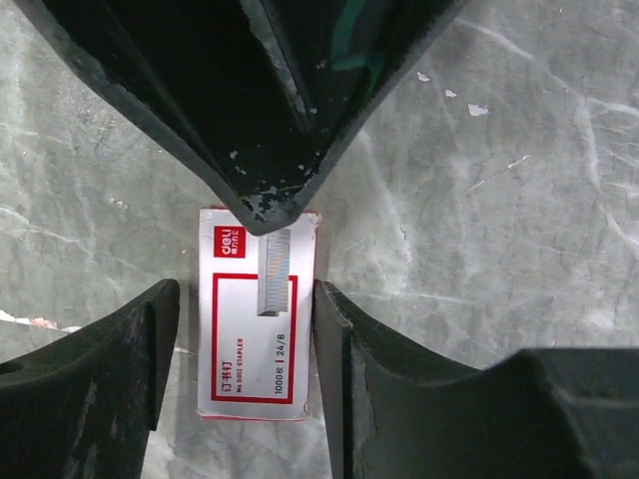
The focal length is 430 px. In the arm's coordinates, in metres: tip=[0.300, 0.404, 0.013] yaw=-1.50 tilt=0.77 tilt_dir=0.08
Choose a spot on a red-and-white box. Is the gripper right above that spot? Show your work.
Red-and-white box: pixel (254, 346)
Spot straight below the gripper: (243, 291)
Gap right in the image ≈ 0.004 m
Gap up in the image ≈ -0.015 m
Image right, in the arm's axes = (cos(yaw), sin(yaw)) = (cos(-1.50), sin(-1.50)) = (0.071, -0.997)
Image up, in the arm's axes = (-sin(yaw), cos(yaw)) = (0.997, 0.071)
Move = gap right × image right + gap up × image up = 0.004 × (0.071, -0.997) + (-0.015) × (0.997, 0.071) = (-0.015, -0.005) m
Goal = tip + move = (0.300, 0.404) + (-0.015, -0.005) = (0.285, 0.399) m
Length of the move = √((-0.015)² + (-0.005)²) = 0.016 m
Lined up (within 0.02 m)? 0.016 < 0.02, so yes
